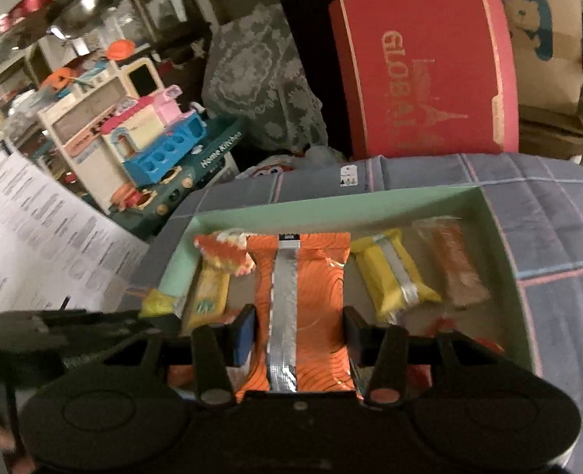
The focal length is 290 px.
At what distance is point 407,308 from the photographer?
257 millimetres

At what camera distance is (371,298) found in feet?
0.94

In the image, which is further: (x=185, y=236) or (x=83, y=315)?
(x=185, y=236)

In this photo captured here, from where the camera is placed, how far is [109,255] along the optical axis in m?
0.54

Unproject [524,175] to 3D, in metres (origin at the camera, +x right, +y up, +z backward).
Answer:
(0.357, 0.097, -0.326)

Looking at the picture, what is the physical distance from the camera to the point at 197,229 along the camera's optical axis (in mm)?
398

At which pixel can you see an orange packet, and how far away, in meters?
(311, 281), 0.139 meters

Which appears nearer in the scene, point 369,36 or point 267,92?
point 369,36

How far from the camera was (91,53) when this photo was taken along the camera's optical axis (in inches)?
27.32

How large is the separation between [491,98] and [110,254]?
0.82m

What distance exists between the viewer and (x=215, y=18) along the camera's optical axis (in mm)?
987

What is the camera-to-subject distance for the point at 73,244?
0.49 meters

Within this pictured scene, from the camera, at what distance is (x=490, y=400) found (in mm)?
43

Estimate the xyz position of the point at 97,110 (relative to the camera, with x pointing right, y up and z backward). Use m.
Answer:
(-0.586, 0.383, -0.654)

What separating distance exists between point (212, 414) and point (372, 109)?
544 millimetres

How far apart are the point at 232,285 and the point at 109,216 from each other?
2.060ft

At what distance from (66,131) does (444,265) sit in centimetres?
91.7

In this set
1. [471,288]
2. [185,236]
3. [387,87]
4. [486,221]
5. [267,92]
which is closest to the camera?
[471,288]
